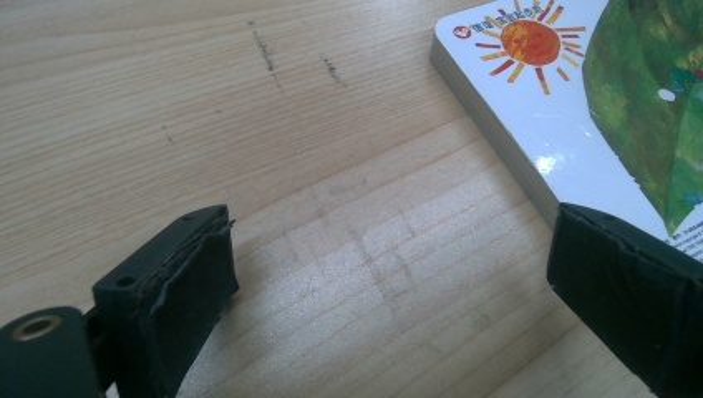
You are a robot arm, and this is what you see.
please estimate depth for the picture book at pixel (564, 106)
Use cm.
12.0 centimetres
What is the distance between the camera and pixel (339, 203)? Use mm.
115 millimetres
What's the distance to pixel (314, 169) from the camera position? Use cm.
12.0 centimetres
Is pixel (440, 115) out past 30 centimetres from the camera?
nope
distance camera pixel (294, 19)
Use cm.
15.1 centimetres
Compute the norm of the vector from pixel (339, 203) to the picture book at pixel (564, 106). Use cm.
8.2 centimetres
